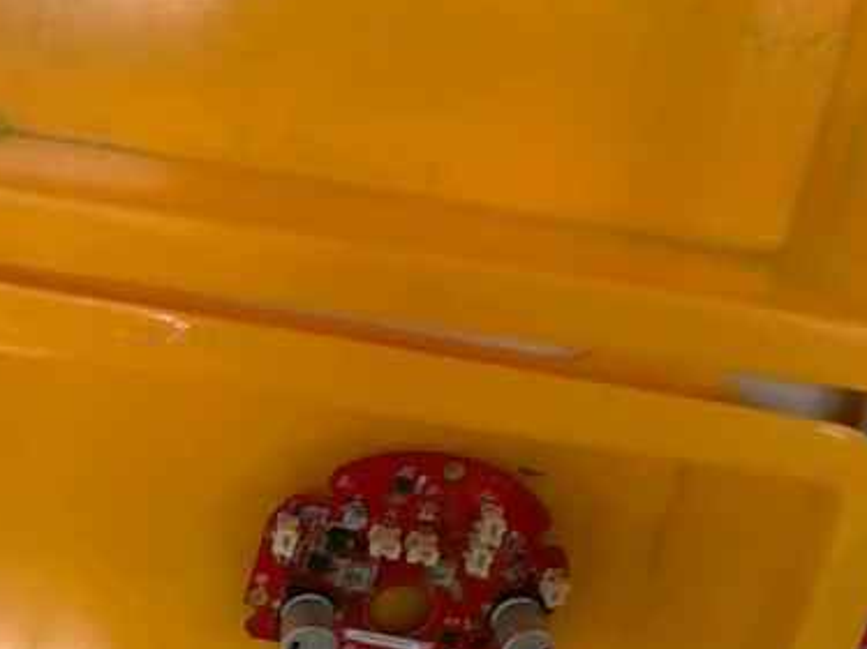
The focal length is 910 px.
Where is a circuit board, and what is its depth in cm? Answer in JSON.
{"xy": [405, 564], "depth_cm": 26.2}
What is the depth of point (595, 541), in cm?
28.0
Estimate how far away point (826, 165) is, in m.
0.255
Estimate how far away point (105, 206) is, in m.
0.179
